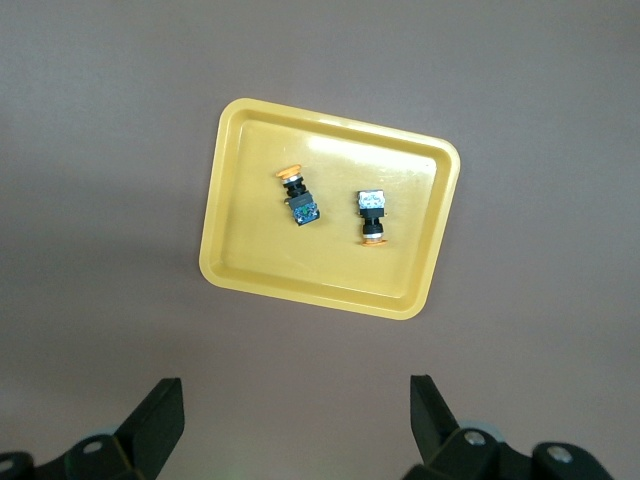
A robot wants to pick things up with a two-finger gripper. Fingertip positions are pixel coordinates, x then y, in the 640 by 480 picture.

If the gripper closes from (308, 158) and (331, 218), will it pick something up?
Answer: No

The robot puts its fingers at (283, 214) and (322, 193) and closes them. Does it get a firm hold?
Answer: Yes

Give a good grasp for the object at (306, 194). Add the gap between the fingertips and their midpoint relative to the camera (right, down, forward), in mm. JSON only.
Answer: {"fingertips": [[279, 203], [316, 187]], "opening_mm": 58, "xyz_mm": [-35, -65, 553]}

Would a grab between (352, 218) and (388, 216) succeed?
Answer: Yes

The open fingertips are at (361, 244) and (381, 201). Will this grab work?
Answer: No

